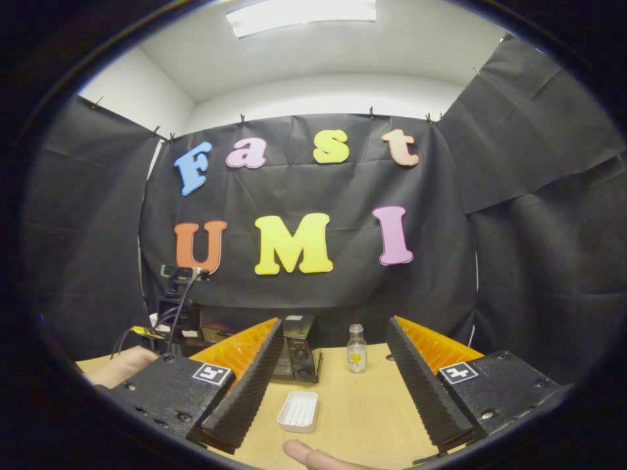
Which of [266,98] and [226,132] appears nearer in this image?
[226,132]

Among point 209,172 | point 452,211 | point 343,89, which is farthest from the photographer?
point 343,89

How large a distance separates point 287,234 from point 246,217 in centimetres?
23.1

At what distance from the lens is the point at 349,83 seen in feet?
5.15

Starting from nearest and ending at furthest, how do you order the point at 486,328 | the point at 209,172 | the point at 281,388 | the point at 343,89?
the point at 281,388
the point at 486,328
the point at 209,172
the point at 343,89

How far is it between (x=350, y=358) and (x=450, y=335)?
2.093 ft

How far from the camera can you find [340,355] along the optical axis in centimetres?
66.3

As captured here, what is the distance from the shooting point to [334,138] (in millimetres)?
1066

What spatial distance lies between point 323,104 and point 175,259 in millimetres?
1706

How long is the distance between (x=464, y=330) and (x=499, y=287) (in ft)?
1.11

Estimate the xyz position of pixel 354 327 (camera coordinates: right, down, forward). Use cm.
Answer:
(11.7, 30.7, 54.8)

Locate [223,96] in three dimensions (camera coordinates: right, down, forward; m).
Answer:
(-1.065, -1.762, 1.702)

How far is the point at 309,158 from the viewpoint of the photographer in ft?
3.42

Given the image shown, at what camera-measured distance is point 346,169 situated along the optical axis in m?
1.01

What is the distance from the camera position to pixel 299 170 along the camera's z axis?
1028 mm

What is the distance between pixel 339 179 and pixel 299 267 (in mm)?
522

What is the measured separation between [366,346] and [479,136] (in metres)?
1.17

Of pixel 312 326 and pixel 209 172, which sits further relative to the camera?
pixel 209 172

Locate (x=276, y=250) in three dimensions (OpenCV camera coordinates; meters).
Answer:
(-0.169, 0.082, 0.942)

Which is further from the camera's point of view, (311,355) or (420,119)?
(420,119)

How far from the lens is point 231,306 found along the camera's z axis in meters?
0.88

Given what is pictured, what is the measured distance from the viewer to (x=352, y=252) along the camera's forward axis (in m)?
0.91

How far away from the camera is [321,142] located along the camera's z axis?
1064 millimetres
